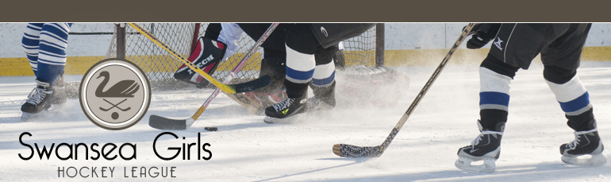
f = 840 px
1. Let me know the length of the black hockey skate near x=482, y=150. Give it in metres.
Approximately 0.34 meters
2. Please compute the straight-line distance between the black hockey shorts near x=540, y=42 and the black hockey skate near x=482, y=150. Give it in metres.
Approximately 0.66 meters
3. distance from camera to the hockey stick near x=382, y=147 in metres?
Approximately 4.84 meters
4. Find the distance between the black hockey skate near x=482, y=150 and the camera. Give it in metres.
Approximately 4.59 meters
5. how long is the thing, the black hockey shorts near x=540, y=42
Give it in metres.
Approximately 0.50 meters
